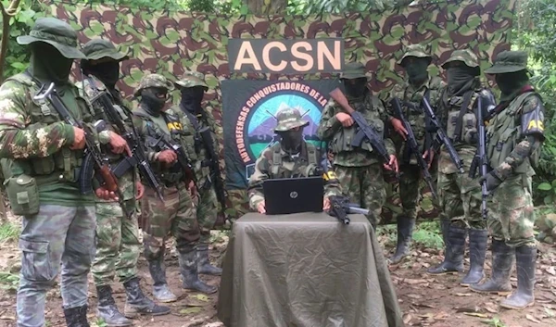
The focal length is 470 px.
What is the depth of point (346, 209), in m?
3.46
